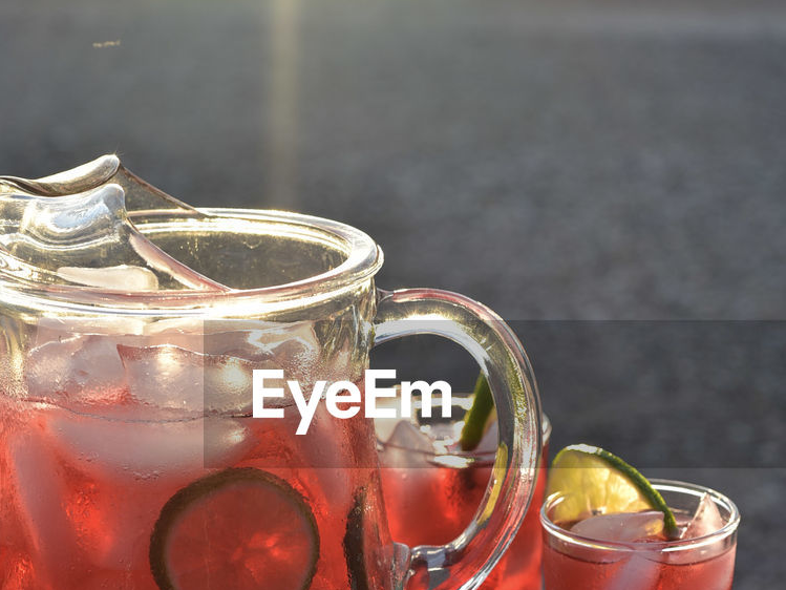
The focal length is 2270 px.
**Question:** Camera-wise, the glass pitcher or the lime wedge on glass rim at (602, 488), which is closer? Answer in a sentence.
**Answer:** That's the glass pitcher.

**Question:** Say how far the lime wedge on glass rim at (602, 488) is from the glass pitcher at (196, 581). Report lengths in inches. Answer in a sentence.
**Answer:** I get 7.0 inches.

